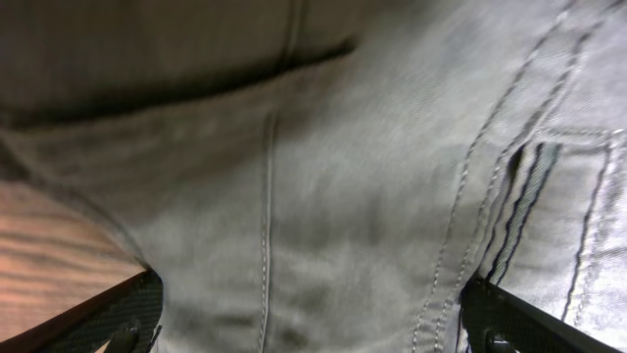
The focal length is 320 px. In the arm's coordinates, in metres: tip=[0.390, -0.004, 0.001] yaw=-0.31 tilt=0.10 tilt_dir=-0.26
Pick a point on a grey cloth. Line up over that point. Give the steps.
Grey cloth: pixel (301, 189)
Going straight down, the gripper lands at: (312, 290)
Gap right in the image ≈ -0.003 m
Gap up in the image ≈ 0.033 m
Image right, in the arm's axes = (cos(yaw), sin(yaw)) = (cos(-0.31), sin(-0.31)) = (0.952, -0.305)
Image up, in the arm's axes = (-sin(yaw), cos(yaw)) = (0.305, 0.952)
Move = gap right · image right + gap up · image up = -0.003 · (0.952, -0.305) + 0.033 · (0.305, 0.952) = (0.007, 0.032) m
Goal = tip + move = (0.390, -0.004) + (0.007, 0.032) = (0.397, 0.028) m
Length of the move = √(0.007² + 0.032²) = 0.033 m
Lined up before the move (within 0.02 m)? 0.033 ≥ 0.02, so no
